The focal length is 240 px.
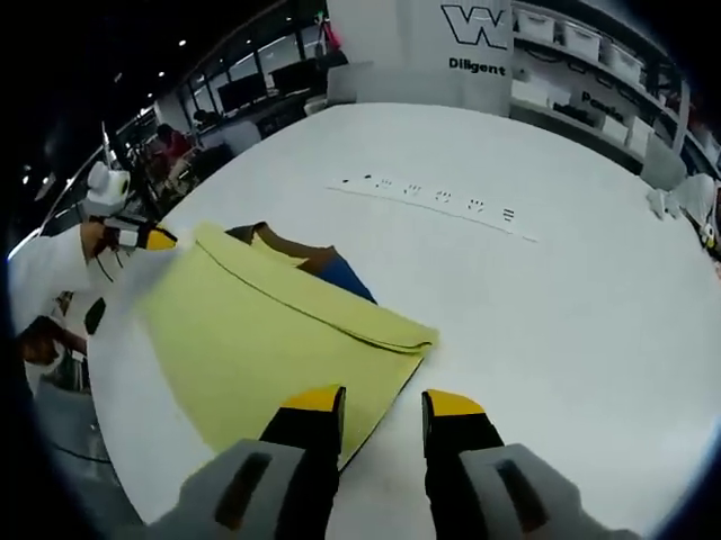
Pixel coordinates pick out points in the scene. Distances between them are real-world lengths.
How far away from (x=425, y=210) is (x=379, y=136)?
29.3 cm

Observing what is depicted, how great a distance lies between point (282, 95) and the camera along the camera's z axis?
1829 mm

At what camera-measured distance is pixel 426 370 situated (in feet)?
0.510

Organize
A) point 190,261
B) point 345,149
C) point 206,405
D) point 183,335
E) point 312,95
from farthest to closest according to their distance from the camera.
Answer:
point 312,95
point 345,149
point 190,261
point 183,335
point 206,405

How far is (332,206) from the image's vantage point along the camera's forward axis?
0.946 feet

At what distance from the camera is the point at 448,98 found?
64.0 cm

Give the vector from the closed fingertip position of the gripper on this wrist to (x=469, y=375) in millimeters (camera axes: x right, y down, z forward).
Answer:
(56, 11, 21)

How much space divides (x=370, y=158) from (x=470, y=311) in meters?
0.315

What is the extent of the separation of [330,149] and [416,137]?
17.6 centimetres

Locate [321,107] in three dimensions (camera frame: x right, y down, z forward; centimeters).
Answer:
(-45.9, -153.9, 165.9)

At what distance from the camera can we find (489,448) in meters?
0.057

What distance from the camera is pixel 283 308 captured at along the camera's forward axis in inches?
7.86

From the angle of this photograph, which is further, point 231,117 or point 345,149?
point 231,117

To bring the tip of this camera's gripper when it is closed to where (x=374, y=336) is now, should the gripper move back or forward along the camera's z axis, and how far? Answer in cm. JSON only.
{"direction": "forward", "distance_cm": 3.9}

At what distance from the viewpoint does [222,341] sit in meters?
0.184

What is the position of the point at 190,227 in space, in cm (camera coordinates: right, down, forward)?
(-34.0, -9.9, 33.9)

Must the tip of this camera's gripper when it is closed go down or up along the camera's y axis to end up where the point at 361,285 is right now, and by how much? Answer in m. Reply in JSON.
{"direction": "up", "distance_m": 0.051}

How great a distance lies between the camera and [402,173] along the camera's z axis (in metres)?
0.320

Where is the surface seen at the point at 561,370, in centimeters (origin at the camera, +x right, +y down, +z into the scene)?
(14.7, 7.0, 13.2)

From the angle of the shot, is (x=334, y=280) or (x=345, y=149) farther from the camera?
(x=345, y=149)

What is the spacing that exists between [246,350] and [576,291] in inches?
12.25

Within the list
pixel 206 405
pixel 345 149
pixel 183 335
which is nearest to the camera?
pixel 206 405

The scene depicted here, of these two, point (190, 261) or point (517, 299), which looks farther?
point (190, 261)

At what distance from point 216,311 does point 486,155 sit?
0.465 meters

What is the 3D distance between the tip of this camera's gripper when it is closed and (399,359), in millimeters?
30

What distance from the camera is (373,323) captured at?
0.567 ft
